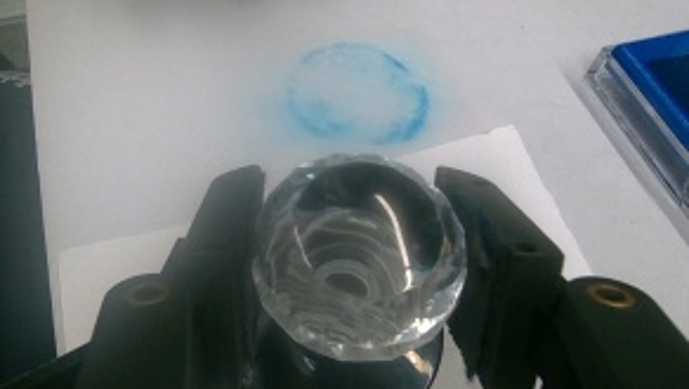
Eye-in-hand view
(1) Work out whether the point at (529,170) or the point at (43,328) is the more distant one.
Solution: The point at (529,170)
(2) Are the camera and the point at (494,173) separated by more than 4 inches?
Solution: Yes
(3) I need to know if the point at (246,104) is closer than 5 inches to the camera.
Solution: No
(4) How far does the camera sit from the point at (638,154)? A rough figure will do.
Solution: Approximately 7 inches
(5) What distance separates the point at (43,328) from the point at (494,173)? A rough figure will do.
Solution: Approximately 6 inches
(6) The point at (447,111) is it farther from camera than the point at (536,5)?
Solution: No
